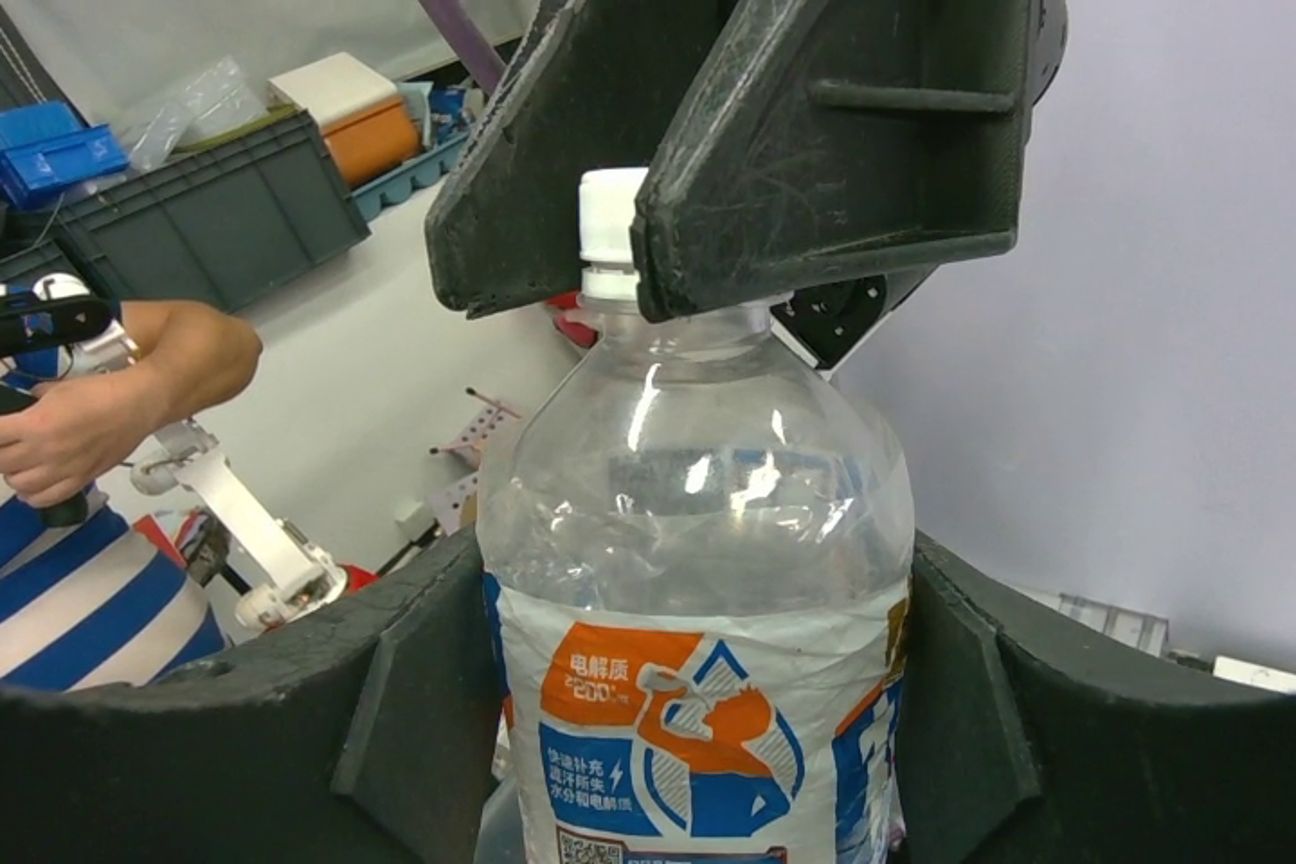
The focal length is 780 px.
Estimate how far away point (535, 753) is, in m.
0.108
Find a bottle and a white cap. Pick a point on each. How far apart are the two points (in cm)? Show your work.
Bottle: at (697, 495), depth: about 10.0 cm
White cap: at (607, 188), depth: about 9.3 cm
Offset in the image plane: about 3.9 cm
Depth offset = 10.0 - 9.3 = 0.7 cm
Total distance = sqrt(offset in the image plane^2 + depth offset^2) = sqrt(3.9^2 + 0.7^2) = 4.0 cm
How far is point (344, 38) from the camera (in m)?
2.162
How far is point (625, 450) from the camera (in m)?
0.103
